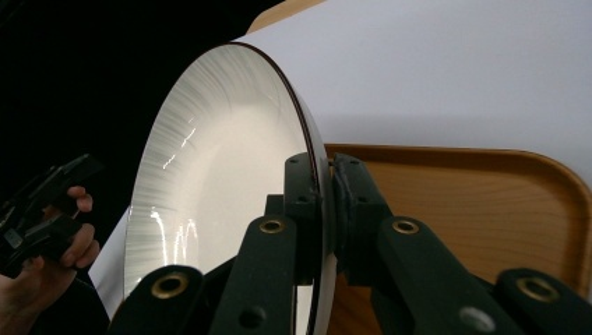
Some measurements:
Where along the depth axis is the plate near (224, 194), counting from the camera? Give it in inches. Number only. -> 6.7
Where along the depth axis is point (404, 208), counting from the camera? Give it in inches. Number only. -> 7.4
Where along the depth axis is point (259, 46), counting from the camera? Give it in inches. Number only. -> 19.1
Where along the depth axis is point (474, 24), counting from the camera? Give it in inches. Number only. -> 8.8
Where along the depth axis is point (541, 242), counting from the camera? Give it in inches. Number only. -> 5.4
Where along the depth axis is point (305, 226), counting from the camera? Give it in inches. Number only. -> 2.9
